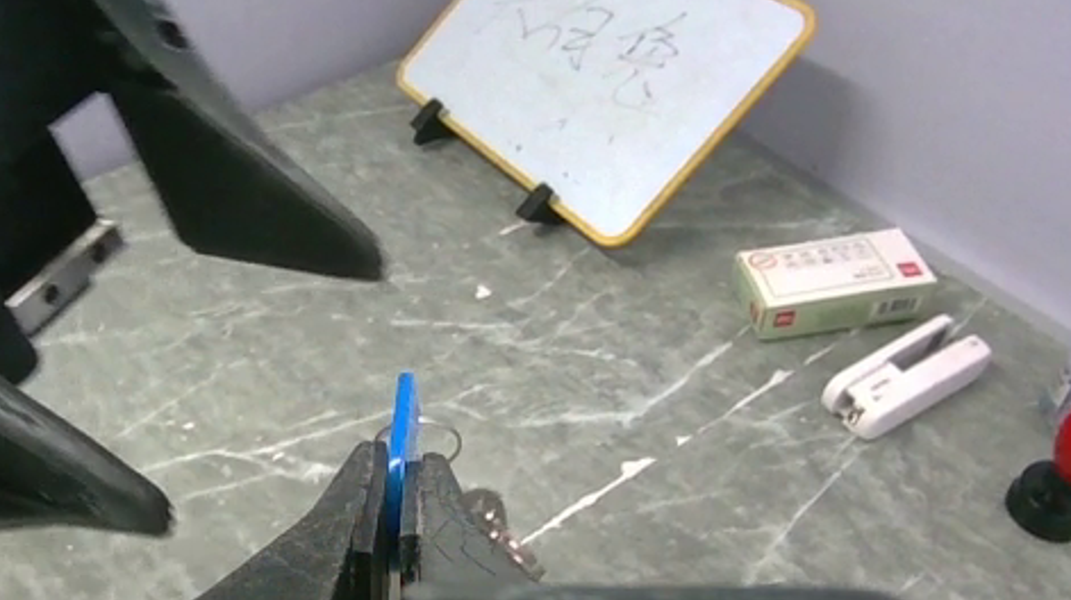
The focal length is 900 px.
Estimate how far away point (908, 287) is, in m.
0.56
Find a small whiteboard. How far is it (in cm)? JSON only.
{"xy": [596, 57], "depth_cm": 68.2}
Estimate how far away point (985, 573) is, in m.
0.47
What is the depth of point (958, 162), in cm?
61.4
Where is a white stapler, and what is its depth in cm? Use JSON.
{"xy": [919, 369], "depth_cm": 52.7}
